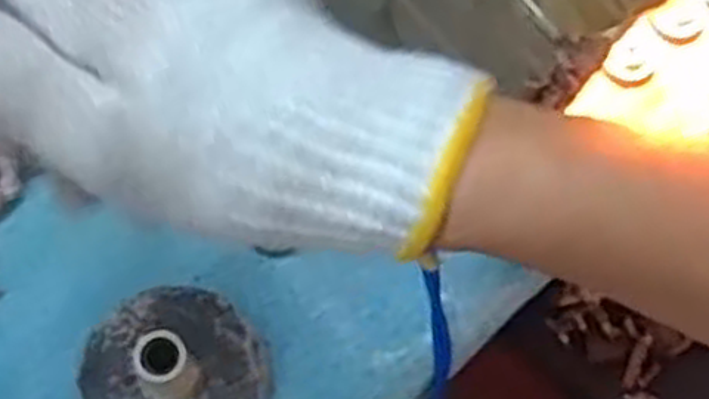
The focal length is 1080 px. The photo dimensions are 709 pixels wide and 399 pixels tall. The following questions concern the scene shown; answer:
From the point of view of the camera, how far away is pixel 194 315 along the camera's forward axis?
1.515 feet

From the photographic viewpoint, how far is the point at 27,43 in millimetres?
277

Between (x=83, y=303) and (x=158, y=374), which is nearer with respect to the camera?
(x=158, y=374)

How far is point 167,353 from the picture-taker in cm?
42.3

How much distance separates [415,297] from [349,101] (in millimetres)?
213

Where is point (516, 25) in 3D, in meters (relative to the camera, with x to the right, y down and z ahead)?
(0.053, -0.057, 0.362)

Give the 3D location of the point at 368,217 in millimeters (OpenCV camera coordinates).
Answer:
(4, 5, 281)

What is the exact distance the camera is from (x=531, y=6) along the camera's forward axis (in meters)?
0.347

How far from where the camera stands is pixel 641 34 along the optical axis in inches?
20.52

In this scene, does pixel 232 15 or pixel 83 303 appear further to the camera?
pixel 83 303

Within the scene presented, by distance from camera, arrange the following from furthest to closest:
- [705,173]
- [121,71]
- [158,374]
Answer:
[158,374] → [705,173] → [121,71]

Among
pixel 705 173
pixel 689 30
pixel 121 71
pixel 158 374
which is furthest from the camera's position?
pixel 689 30

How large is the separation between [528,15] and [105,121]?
0.147 meters

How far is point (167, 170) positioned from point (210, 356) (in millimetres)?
198

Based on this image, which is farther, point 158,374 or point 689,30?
point 689,30

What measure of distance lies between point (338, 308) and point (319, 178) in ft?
0.692

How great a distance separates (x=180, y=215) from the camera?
0.276m

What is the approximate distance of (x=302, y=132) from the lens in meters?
0.276

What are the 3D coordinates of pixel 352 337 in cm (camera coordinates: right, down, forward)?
(-0.1, 6.1, 47.7)

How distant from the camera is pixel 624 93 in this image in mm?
515

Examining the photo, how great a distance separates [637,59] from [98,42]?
31.6cm

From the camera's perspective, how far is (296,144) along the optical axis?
0.905 ft

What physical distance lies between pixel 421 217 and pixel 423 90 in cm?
3.4
